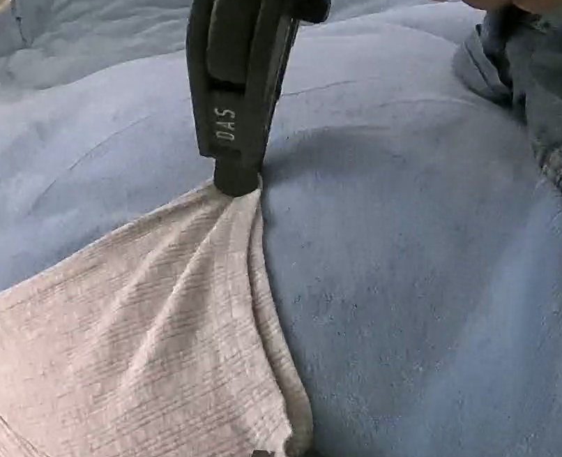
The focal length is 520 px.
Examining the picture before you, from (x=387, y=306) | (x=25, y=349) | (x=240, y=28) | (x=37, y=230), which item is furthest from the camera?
(x=37, y=230)

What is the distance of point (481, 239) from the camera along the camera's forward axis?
18.9cm

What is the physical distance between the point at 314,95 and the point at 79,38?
2.668ft

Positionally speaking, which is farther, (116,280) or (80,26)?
(80,26)

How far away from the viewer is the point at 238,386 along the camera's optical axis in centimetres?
17.1

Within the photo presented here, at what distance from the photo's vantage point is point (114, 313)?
20.9cm

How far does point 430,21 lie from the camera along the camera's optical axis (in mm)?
365

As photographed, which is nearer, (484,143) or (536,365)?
(536,365)

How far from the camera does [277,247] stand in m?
0.21

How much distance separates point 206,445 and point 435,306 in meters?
0.09

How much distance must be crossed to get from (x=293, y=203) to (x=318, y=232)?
2.1 cm

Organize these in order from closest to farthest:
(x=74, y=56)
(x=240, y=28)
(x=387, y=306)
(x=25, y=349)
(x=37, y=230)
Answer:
(x=240, y=28) → (x=387, y=306) → (x=25, y=349) → (x=37, y=230) → (x=74, y=56)

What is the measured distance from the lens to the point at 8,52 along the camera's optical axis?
1053 millimetres

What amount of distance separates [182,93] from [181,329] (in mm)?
179

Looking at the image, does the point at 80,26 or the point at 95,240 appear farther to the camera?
the point at 80,26

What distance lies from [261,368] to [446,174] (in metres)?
0.11

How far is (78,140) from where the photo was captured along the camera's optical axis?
32.2 centimetres

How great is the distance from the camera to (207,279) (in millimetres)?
204

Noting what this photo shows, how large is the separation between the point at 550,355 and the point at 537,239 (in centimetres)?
5.1

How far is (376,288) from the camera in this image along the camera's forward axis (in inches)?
7.25

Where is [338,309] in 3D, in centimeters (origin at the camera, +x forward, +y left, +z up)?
(18.2, -2.0, -2.8)

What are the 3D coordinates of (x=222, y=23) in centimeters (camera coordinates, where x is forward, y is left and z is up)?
(13.3, 1.5, 5.6)

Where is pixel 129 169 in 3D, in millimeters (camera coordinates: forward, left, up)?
(274, 80, 34)
